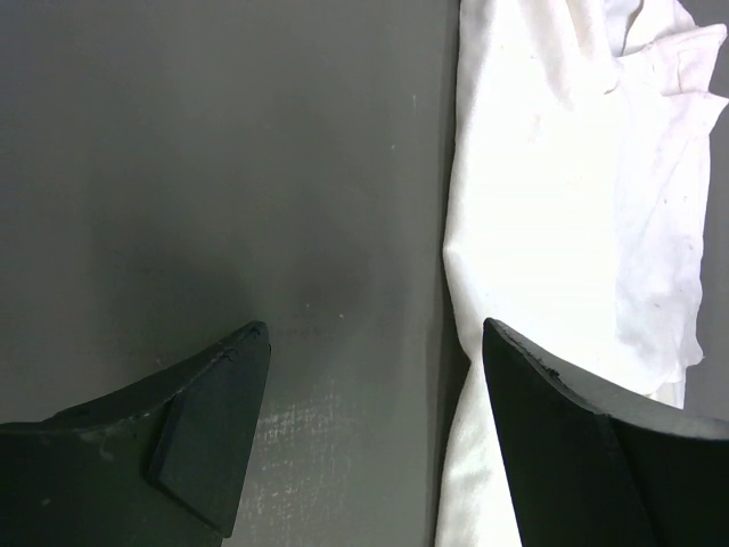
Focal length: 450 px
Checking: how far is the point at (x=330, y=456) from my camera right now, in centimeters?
16.8 centimeters
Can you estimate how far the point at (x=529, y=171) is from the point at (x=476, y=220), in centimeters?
3.9 centimeters
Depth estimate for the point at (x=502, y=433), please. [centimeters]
12.4 centimeters
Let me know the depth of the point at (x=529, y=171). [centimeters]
20.9 centimeters
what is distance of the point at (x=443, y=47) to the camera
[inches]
7.6 inches
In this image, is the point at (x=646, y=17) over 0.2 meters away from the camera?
yes
